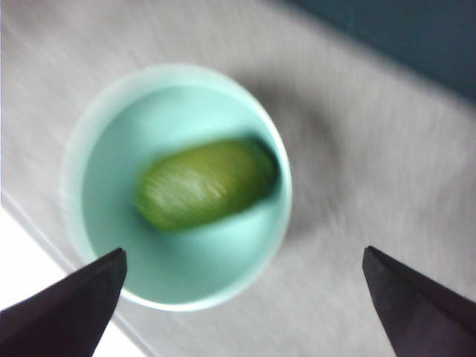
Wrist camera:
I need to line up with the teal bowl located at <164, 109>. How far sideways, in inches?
From here, 1.8 inches to the left.

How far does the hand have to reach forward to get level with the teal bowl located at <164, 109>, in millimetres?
I'd say 85 millimetres.

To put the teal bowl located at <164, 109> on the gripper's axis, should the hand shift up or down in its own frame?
Move up.

